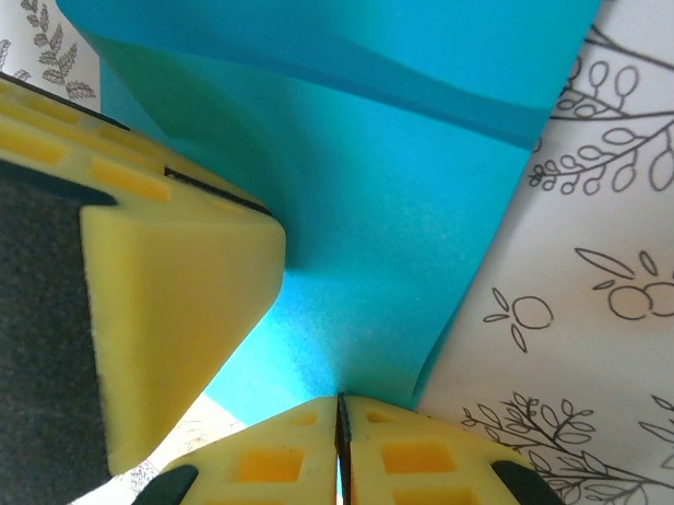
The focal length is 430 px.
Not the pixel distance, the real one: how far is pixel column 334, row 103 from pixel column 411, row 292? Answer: 34 millimetres
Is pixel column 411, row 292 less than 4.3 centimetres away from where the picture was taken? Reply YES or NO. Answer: NO
